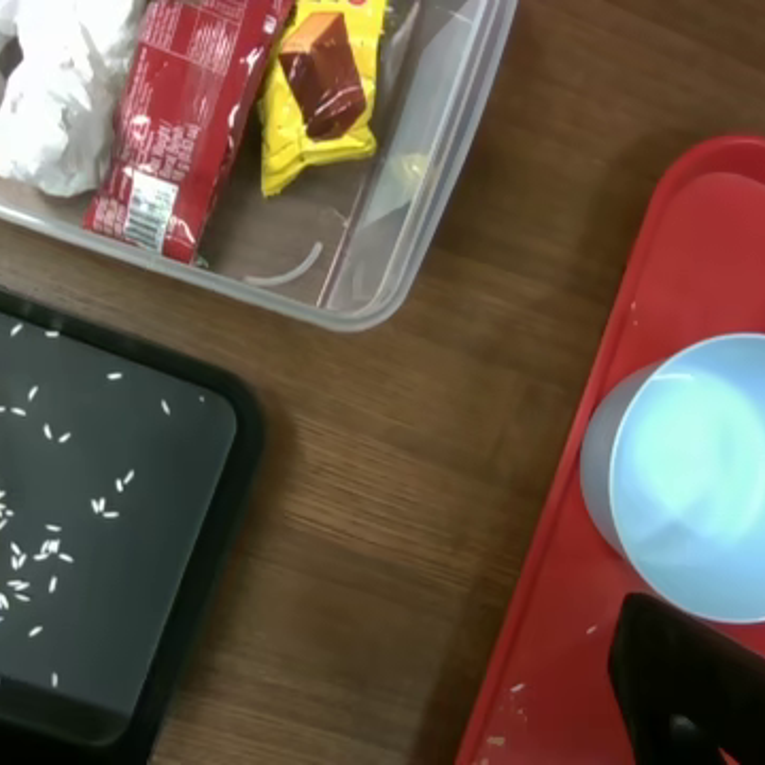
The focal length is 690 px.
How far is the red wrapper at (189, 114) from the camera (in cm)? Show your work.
Actual size ≈ 4.7 cm
Edge pixels: (126, 90), (243, 135)
Apparent size = √((243 - 126)² + (135 - 90)²) = 125 px
Depth = focal length · actual size / apparent size = 690 · 4.7 / 125 = 25.9 cm
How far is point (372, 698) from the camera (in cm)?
31.4
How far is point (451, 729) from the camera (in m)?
0.318
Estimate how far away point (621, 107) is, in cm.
32.5
